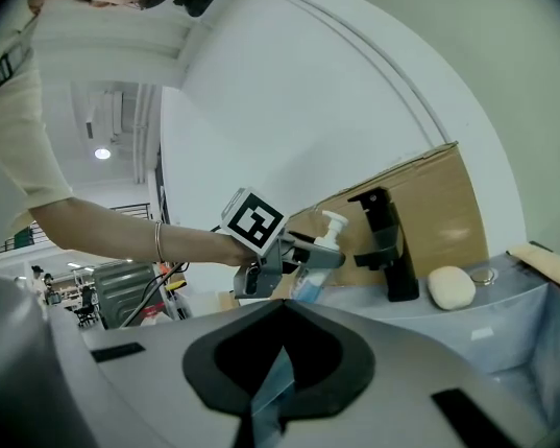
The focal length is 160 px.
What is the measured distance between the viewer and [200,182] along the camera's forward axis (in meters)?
0.921

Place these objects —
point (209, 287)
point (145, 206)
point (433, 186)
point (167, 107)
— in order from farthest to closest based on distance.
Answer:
point (145, 206) > point (167, 107) > point (209, 287) > point (433, 186)

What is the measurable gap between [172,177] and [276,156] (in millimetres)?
1613

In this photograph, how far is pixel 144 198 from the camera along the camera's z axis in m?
4.044

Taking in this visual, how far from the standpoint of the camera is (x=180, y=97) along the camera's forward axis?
1.197 meters

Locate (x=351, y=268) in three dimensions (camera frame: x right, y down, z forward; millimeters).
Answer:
(155, 97, 314)

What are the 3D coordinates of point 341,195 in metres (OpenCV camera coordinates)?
(0.126, -0.058, 0.307)

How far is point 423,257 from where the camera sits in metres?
0.209

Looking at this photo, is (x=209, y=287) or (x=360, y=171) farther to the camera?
(x=209, y=287)

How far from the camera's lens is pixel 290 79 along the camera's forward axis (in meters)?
0.383

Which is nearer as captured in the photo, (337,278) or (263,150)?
(337,278)

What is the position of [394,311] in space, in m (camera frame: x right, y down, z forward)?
(0.158, 0.122, 0.171)

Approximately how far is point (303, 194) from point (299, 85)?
0.323 meters

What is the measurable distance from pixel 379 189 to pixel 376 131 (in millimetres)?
202

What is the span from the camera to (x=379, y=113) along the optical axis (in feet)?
0.828

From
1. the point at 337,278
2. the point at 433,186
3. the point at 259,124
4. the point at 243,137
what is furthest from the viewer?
the point at 243,137

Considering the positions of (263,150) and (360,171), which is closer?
(360,171)

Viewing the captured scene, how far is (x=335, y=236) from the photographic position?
259 millimetres

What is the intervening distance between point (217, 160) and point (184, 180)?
68.5 centimetres

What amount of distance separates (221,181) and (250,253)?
614mm

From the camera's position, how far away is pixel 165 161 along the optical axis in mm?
1793

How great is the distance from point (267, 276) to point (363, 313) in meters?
0.156

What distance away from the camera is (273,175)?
483 mm
